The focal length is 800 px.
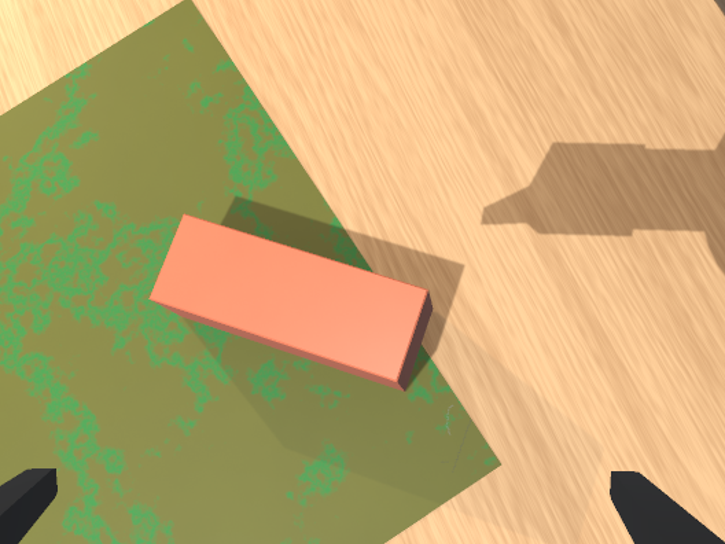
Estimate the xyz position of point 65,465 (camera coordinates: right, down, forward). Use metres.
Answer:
(-0.140, 0.091, 0.379)

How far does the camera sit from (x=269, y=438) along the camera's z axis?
0.369 m

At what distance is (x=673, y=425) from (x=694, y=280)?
0.219 ft

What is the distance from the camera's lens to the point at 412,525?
13.84 inches

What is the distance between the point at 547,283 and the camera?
0.370 meters

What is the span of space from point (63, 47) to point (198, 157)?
0.104 meters

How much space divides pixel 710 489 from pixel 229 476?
8.38 inches

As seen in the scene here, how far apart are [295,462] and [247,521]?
0.111 feet

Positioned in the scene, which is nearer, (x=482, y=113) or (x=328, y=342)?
(x=328, y=342)

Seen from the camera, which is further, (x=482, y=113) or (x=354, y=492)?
(x=482, y=113)

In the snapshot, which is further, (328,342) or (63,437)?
(63,437)

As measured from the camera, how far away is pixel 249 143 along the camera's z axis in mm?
408

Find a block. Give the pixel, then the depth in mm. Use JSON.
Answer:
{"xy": [294, 301], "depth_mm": 341}

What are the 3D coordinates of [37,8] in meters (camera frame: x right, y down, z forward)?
(-0.179, -0.145, 0.446)

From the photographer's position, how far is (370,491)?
357mm

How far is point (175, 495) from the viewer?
369 mm

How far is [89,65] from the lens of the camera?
432 mm

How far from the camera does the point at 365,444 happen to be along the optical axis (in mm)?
363
